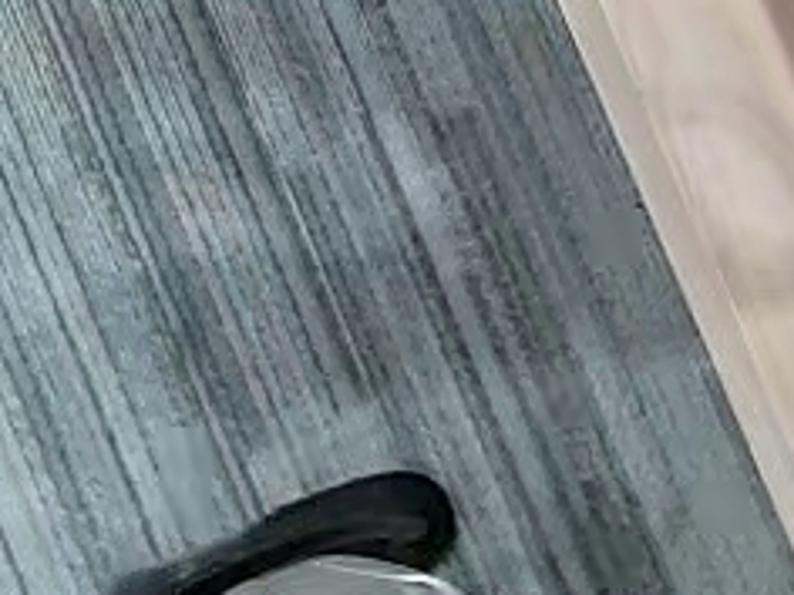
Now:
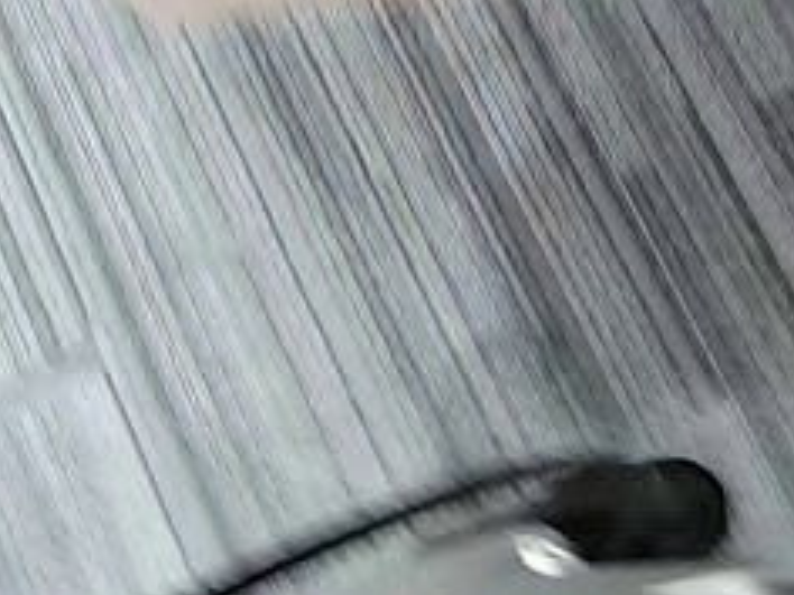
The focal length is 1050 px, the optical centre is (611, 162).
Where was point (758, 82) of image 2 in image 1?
[436, 99]
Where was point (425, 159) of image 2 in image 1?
[63, 132]
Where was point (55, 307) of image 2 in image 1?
out of view
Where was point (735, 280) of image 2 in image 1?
[389, 288]
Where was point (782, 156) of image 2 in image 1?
[449, 171]
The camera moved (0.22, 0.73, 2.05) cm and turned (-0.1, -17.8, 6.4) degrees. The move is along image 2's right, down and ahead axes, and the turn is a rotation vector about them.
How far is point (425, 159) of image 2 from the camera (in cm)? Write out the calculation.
In image 1: (63, 132)
Lens distortion: small
With the camera's turn undone = (63, 132) rotated by (0.1, 17.8, -6.4) degrees = (430, 171)
Parallax in y = 171 - 159 = 12 px
Pixels from centre = 171 - 162 = 9 px
Depth = (focal length * move down - pixels from centre * move ahead) / parallax = (1050 * 0.73 - 9 * 2.05) / 12 = (766.5 - 18.45) / 12 = 748.05 / 12 = 62.3 cm
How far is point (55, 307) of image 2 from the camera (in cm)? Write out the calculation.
In image 1: out of view, so can't triangulate
Depth ≈ 61.4 cm
